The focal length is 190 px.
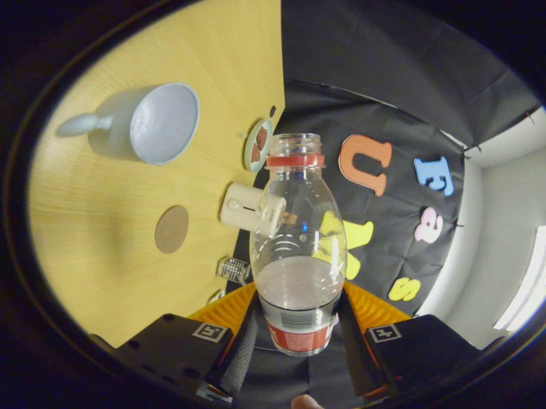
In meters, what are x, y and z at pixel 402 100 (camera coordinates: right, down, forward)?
(0.722, -0.724, 0.723)

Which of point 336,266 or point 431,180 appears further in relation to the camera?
point 431,180

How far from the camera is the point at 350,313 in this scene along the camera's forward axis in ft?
0.27

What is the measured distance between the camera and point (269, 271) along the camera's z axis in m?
0.10

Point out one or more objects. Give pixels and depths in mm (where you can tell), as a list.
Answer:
- clear plastic bottle [297,227]
- round brown coaster [172,229]: 312 mm
- pale grey cup [158,122]
- small round dish [258,144]: 592 mm
- wooden table [100,238]

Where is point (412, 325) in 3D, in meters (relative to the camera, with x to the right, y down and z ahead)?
(0.062, 0.065, 0.049)

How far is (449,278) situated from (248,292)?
185.5 centimetres

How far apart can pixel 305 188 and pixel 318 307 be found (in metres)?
0.08

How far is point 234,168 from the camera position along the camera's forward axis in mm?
519

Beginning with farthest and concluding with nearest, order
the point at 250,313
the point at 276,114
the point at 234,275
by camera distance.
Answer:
the point at 276,114
the point at 234,275
the point at 250,313

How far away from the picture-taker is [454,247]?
35.77 inches

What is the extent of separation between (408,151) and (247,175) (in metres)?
0.95

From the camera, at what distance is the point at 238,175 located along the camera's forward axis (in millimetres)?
557

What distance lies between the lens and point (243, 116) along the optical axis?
1.526 ft

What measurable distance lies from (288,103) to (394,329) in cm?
107.8

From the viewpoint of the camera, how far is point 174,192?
11.82 inches

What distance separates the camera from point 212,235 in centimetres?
49.6

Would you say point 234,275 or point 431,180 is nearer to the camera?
point 234,275
